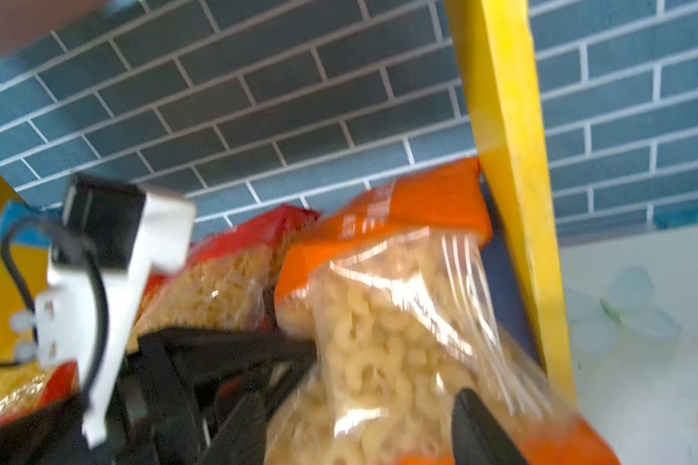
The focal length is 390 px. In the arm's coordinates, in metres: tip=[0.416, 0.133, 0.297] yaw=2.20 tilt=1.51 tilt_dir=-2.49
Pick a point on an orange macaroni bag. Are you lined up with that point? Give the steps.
Orange macaroni bag: at (383, 285)
Spot straight below the gripper: below the picture
Gap right in the picture ≈ -0.006 m
Gap up in the picture ≈ 0.114 m
Picture right, in the arm's axes = (cos(yaw), sin(yaw)) = (cos(2.20), sin(2.20)) = (-0.589, 0.808)
Picture up, in the arm's axes = (-sin(yaw), cos(yaw)) = (-0.808, -0.589)
Move = gap right * picture right + gap up * picture up = -0.006 * (-0.589, 0.808) + 0.114 * (-0.808, -0.589) = (-0.089, -0.072) m
Target = tip + move = (0.416, 0.133) + (-0.089, -0.072) = (0.327, 0.061) m
Length of the move = sqrt((-0.089)^2 + (-0.072)^2) = 0.114 m
Lined up (within 0.02 m)? 0.114 >= 0.02, so no
